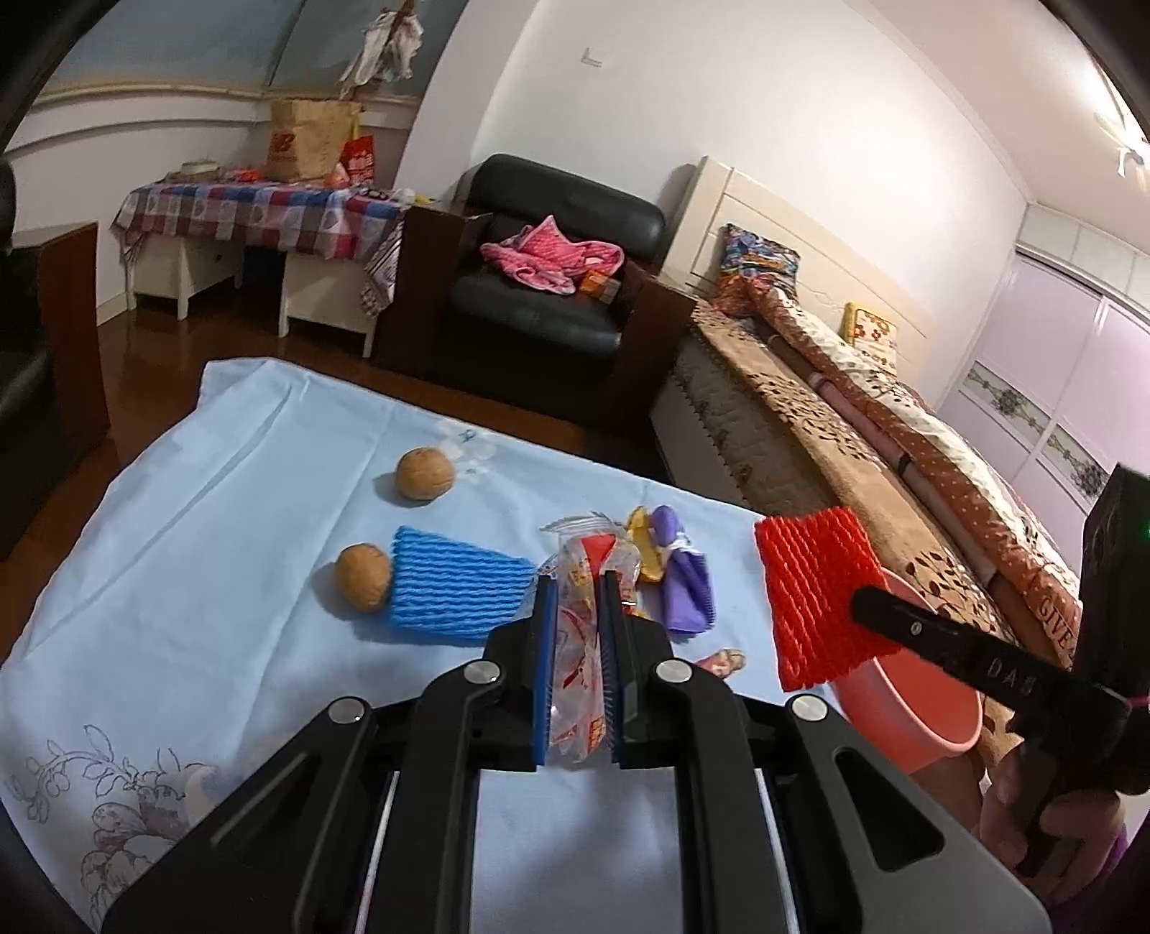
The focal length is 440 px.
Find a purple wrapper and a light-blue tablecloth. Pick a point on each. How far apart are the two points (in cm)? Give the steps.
Purple wrapper: at (687, 583), depth ≈ 28.6 cm
Light-blue tablecloth: at (216, 518), depth ≈ 19.8 cm
Difference in the image plane ≈ 29.2 cm
Depth difference = 28.6 - 19.8 = 8.8 cm
Total distance = √(difference in the image plane² + depth difference²) = √(29.2² + 8.8²) = 30.5 cm
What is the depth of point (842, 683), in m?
0.266
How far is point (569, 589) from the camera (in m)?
0.126
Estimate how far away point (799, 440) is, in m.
0.751
